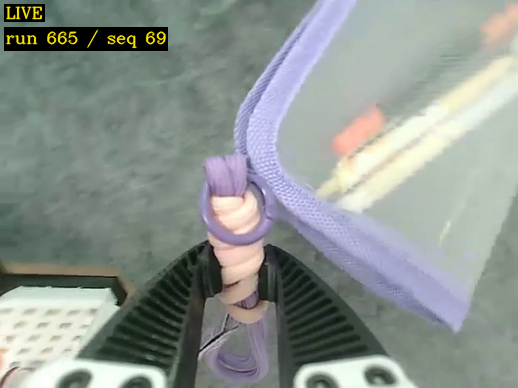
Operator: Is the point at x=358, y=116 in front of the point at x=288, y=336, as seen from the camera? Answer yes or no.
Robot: No
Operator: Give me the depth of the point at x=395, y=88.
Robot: 8 in
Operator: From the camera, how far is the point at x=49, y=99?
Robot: 7 in
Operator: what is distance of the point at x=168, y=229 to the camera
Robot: 8 in
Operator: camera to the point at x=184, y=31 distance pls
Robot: 7 in
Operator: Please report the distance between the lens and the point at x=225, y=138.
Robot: 8 in
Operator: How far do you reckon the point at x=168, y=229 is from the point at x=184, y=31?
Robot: 4 in
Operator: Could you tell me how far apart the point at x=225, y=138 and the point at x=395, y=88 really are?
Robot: 4 in
